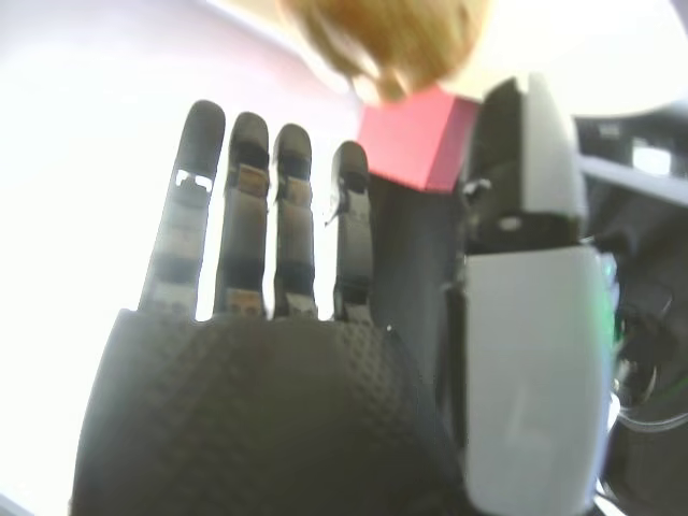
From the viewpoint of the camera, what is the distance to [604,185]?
0.916 metres

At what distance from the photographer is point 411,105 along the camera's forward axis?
1.300 feet

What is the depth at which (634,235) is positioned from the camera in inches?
35.54
